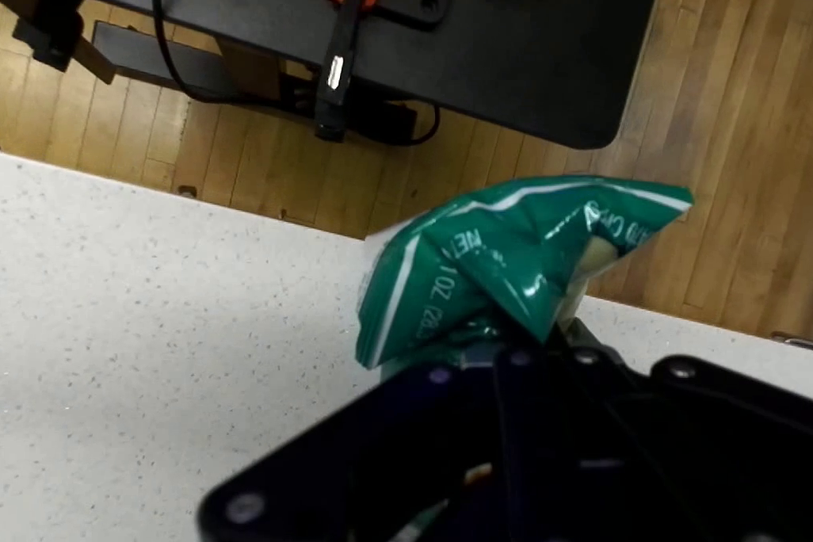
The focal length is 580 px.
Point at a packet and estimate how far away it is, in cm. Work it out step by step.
Pixel: (505, 257)
Opposite edges: (496, 185), (543, 342)
Apparent size = √((543 - 496)² + (342 - 185)²) = 164 px
True size ≈ 4.1 cm
Distance = focal length · true size / apparent size = 580 · 4.1 / 164 = 14.5 cm
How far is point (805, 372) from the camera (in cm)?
47.8
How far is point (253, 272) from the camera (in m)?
0.377
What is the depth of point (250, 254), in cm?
37.5
